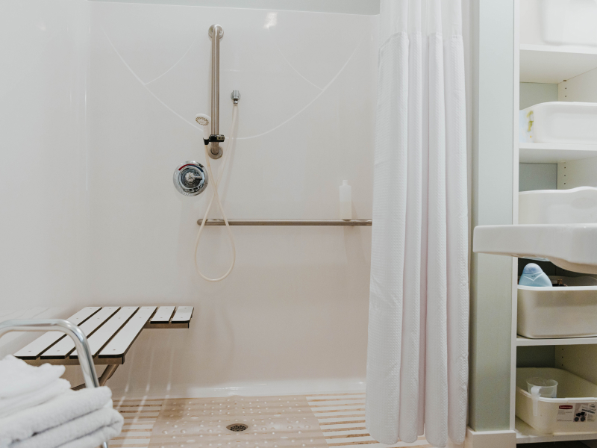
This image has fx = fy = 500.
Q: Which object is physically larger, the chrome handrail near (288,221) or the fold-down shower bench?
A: The chrome handrail is bigger.
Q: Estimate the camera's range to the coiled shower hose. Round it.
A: Somewhere near 2.5 m.
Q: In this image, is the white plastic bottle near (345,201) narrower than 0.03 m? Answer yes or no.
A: no
